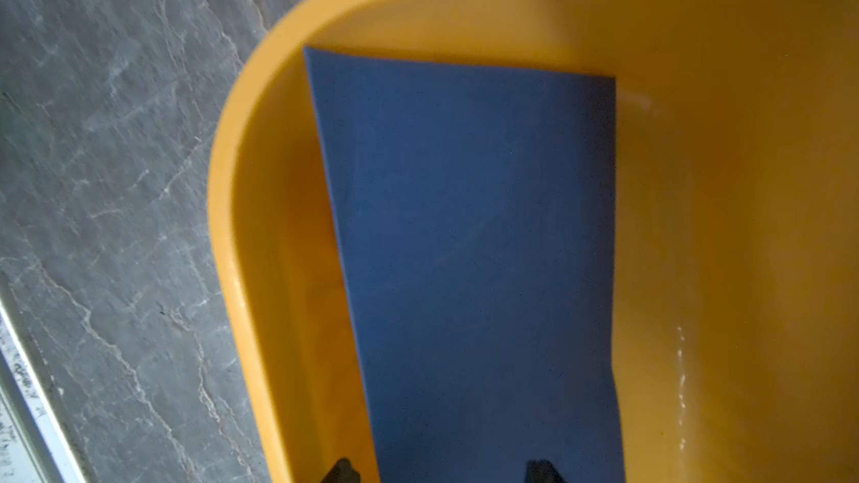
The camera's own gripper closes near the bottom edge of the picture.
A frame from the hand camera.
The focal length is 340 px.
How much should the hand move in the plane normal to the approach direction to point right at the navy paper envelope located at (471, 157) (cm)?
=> Right 0.5 centimeters, up 7.3 centimeters
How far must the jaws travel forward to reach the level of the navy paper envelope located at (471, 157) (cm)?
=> 3.5 centimeters
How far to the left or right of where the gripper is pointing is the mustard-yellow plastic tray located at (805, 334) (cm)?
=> Right 10.7 centimeters
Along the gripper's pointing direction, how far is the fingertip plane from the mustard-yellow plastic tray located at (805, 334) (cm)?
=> 2.5 centimeters
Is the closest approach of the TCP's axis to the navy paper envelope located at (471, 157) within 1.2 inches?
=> Nope
